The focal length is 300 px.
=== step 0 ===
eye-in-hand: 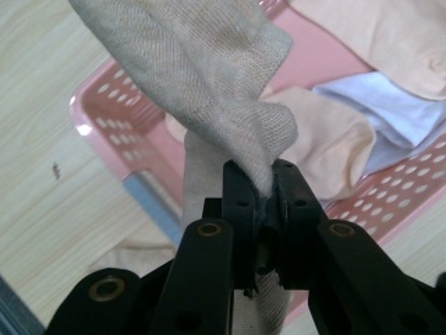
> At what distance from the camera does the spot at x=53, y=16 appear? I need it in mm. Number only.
289
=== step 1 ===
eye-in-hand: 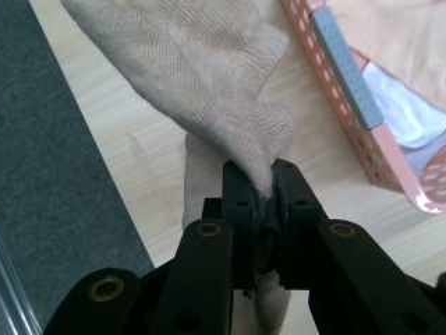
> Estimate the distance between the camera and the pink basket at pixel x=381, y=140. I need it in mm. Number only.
182
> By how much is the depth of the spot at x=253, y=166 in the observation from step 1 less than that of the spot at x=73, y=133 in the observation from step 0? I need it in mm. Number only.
198
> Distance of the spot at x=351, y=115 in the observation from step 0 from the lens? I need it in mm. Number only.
243
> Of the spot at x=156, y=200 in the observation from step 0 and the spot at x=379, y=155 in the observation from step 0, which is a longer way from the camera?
spot at x=379, y=155 in the observation from step 0
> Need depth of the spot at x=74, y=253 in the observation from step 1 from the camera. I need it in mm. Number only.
948
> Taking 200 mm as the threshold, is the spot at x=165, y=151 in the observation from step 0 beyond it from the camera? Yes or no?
yes
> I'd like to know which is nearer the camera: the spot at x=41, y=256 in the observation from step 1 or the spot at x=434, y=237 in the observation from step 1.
spot at x=434, y=237 in the observation from step 1
